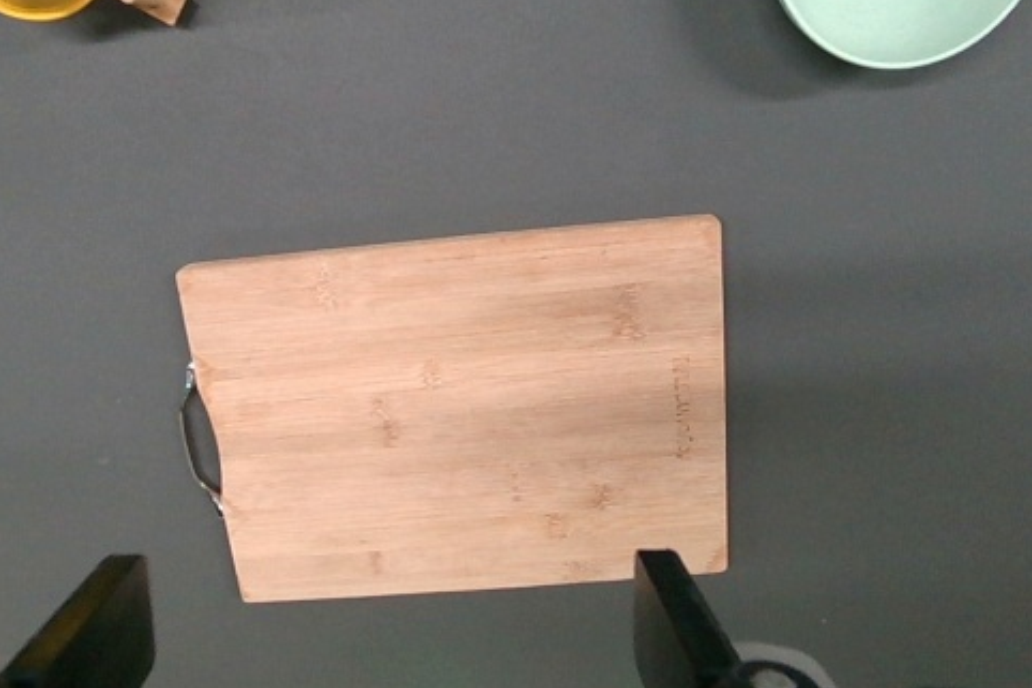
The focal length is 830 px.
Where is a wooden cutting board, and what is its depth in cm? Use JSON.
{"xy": [467, 412], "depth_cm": 52.6}
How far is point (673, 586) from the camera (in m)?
0.132
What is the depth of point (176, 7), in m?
0.468
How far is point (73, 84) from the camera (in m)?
0.494
